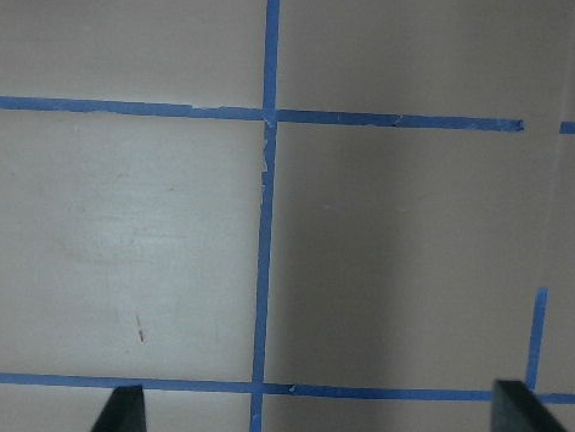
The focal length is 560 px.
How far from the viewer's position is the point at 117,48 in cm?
43.7

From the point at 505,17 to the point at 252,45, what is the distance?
0.658 ft

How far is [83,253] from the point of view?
473mm

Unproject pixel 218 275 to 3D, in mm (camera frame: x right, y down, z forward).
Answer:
(-59, 51, 481)

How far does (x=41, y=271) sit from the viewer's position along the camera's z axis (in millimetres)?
475

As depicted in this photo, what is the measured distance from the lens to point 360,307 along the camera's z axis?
490mm

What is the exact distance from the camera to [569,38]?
0.445 metres

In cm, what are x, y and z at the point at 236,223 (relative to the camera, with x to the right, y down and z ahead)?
(-4.3, 0.6, 47.1)

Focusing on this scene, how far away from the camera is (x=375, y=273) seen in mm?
484

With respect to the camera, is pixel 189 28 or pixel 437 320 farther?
pixel 437 320

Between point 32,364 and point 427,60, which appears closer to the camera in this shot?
point 427,60

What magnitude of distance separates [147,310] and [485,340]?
294mm

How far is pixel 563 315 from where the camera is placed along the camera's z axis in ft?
1.632

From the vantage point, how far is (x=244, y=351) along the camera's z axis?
49.6 cm

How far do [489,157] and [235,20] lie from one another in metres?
0.234

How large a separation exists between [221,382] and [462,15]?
36.7 centimetres

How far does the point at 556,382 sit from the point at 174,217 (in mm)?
366

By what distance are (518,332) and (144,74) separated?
385 mm

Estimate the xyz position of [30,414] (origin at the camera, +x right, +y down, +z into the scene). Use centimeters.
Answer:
(-22.8, 17.6, 50.3)

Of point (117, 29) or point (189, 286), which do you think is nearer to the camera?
point (117, 29)

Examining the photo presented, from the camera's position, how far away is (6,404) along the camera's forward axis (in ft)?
1.641
